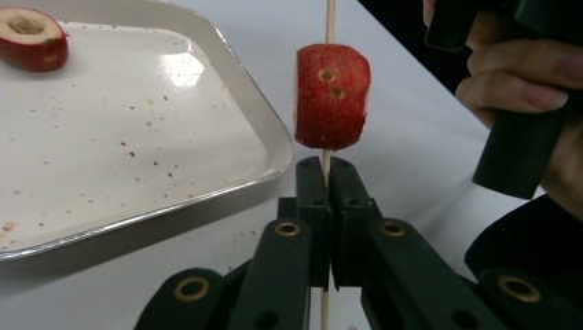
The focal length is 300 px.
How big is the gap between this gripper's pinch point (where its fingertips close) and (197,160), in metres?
0.074

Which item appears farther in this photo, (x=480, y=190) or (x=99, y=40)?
(x=480, y=190)

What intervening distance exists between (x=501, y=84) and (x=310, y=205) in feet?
0.310

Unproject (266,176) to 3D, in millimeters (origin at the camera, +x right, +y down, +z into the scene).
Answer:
(-12, 6, 154)

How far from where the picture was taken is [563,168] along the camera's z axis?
0.417 ft

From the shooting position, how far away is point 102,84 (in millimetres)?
156

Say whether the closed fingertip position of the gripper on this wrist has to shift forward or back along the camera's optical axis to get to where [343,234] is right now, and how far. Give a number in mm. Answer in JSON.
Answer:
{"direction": "back", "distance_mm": 44}

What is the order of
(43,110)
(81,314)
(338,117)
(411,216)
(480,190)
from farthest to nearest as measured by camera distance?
(480,190) → (411,216) → (43,110) → (81,314) → (338,117)

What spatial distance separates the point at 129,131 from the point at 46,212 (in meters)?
0.052

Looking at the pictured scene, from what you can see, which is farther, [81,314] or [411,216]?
[411,216]

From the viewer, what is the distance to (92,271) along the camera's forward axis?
10.9 cm

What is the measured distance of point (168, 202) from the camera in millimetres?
135

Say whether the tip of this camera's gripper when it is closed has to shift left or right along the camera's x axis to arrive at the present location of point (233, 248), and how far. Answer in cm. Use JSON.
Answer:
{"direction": "left", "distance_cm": 3.7}

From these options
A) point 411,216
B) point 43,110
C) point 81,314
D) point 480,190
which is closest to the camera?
point 81,314

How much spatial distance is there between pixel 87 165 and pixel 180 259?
0.057 metres

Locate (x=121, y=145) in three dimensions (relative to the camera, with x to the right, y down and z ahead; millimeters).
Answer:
(-80, -9, 141)

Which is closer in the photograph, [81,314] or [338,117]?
[338,117]

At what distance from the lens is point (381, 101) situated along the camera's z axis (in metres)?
0.304

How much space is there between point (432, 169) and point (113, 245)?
247 millimetres

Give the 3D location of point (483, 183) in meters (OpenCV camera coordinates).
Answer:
(0.085, 0.008, 0.129)

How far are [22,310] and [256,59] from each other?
20.8 centimetres

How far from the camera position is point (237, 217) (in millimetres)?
149

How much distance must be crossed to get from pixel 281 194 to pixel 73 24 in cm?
15.8

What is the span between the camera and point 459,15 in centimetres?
13.1

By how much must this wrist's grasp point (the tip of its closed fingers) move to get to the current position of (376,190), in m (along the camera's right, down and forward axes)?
(0.050, 0.012, 0.099)

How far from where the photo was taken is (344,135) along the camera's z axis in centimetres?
7.3

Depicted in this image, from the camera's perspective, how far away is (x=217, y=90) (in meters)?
0.195
